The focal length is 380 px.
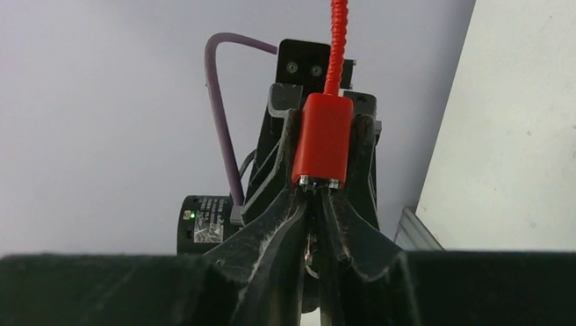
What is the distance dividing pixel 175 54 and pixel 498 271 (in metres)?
0.69

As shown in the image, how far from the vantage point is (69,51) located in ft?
2.12

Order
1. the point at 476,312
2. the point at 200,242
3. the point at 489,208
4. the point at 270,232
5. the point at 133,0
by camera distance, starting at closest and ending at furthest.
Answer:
the point at 476,312 < the point at 270,232 < the point at 200,242 < the point at 489,208 < the point at 133,0

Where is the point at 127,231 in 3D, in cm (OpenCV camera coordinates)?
(-31.0, 13.2, 77.4)

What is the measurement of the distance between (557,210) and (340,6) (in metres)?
0.43

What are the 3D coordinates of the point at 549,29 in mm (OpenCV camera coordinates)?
(342, -174, 460)

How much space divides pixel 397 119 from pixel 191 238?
55.7 cm

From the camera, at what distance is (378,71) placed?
27.64 inches

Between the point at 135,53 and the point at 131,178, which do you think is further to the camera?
the point at 131,178

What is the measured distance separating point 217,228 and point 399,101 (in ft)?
1.78

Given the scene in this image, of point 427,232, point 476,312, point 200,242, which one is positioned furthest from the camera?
point 427,232

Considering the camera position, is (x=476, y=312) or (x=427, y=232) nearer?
(x=476, y=312)

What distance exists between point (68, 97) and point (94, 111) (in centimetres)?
4.4

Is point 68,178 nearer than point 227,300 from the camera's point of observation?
No

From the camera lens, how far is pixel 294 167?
0.479 feet

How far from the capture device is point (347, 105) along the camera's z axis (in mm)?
138

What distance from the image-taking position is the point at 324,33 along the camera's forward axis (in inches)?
26.35

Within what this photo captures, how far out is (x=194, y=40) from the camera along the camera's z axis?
0.66m

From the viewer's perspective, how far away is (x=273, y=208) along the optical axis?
0.11m

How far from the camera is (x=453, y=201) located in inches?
25.35

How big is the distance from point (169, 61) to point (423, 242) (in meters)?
0.57

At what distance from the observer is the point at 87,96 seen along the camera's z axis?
67.4 centimetres

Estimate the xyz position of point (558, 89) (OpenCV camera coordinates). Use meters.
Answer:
(0.334, -0.090, 0.436)
